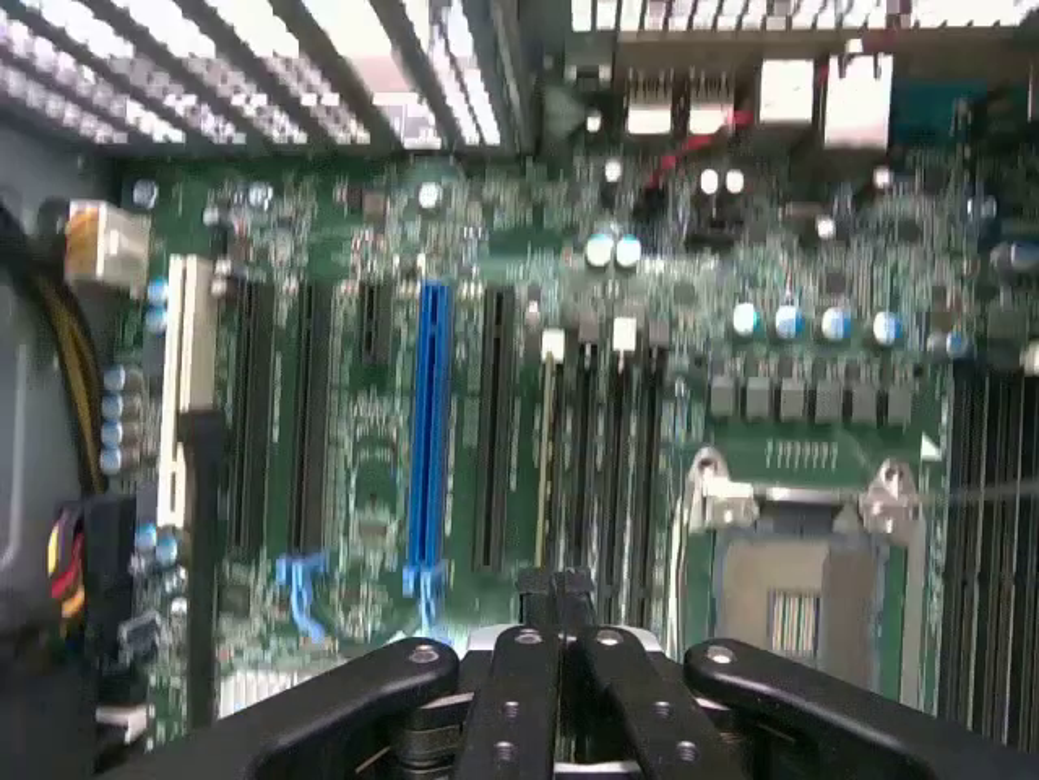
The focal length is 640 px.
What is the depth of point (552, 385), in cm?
19.4
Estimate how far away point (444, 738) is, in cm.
9.6
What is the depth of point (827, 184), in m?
0.197
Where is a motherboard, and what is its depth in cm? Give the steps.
Pixel: (669, 382)
Endpoints: (109, 454), (948, 427)
Apparent span = √((948 - 109)² + (454 - 427)²) = 839 px
Real span ≈ 26.9 cm
Distance = focal length · real span / apparent span = 640 · 26.9 / 839 = 20.5 cm
